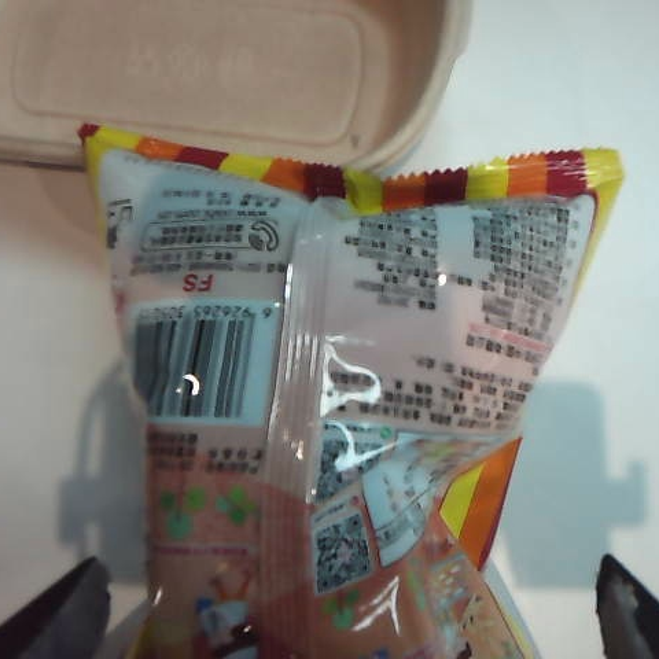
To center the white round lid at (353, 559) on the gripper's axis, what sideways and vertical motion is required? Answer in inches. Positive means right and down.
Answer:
No white round lid visible.
